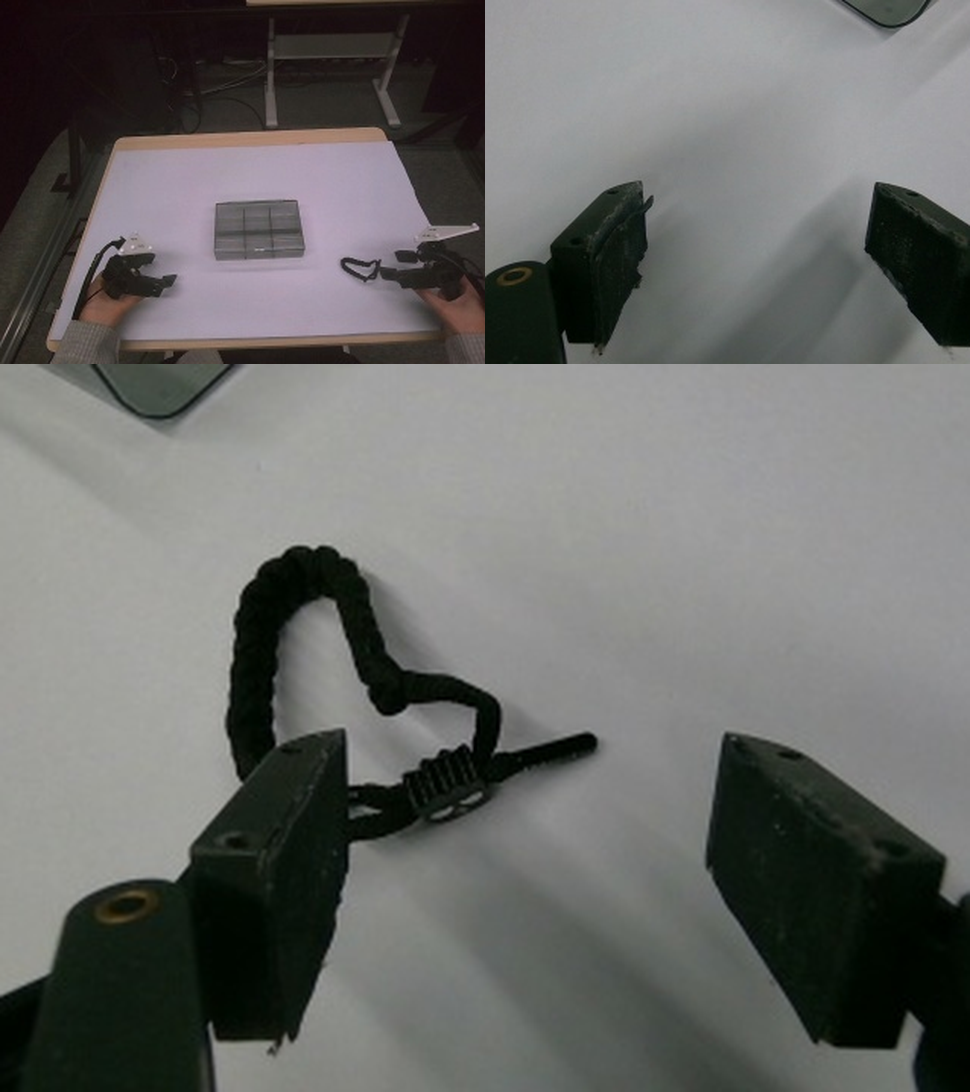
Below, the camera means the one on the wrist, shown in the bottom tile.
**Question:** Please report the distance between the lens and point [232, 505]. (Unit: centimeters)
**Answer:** 17.7 cm

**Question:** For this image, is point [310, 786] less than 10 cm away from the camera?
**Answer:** yes

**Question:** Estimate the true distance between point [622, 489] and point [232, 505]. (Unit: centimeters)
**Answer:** 10.4 cm

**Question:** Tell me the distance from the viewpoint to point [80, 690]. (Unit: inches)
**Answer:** 6.2 in

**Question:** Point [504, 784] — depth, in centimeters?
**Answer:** 13.3 cm

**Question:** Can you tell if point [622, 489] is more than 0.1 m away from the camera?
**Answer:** yes

